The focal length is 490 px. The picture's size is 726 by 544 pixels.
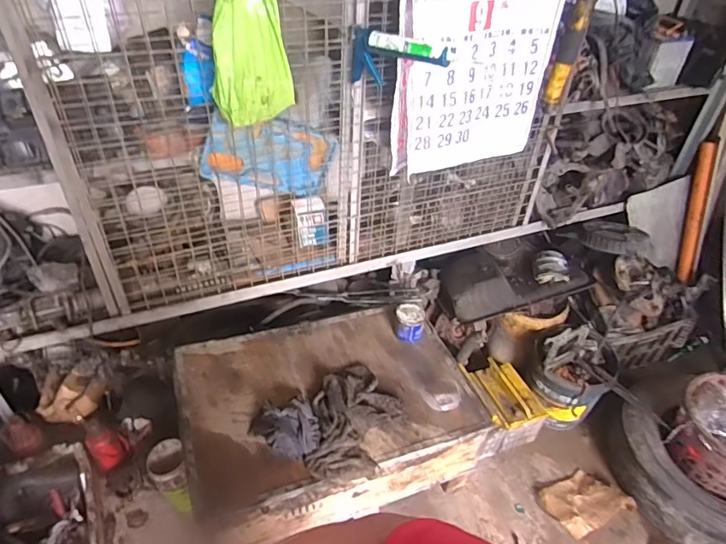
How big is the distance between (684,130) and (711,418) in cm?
123.8

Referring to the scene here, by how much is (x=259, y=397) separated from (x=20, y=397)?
92.4cm

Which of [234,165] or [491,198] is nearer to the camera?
[234,165]

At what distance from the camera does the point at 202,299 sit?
162.5cm

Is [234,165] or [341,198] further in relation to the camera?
[341,198]

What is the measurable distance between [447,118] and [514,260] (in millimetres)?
839

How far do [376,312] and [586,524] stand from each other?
983 millimetres

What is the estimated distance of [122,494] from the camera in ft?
5.270

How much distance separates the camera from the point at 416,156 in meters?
1.491

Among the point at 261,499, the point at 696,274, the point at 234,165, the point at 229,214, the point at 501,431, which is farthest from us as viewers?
the point at 696,274

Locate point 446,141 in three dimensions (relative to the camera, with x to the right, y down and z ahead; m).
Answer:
(0.260, -0.405, 1.515)

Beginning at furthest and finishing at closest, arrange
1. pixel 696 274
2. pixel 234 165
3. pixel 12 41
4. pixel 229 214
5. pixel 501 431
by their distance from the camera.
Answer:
pixel 696 274 → pixel 501 431 → pixel 229 214 → pixel 234 165 → pixel 12 41

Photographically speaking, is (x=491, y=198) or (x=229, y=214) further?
(x=491, y=198)

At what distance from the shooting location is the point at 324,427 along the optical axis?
1369mm

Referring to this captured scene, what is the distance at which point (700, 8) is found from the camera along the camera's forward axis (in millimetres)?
1932

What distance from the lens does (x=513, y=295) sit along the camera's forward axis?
1.890m

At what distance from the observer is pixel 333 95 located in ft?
4.638

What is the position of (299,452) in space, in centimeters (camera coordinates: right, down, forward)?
(-16.8, 48.0, 130.3)

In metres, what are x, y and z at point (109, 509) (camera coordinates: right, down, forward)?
(-0.814, 0.760, 1.576)

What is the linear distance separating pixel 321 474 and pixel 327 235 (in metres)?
0.776

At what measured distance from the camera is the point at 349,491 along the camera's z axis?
55.60 inches

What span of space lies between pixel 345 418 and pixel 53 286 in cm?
93.1

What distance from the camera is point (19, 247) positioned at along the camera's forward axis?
1.467 m
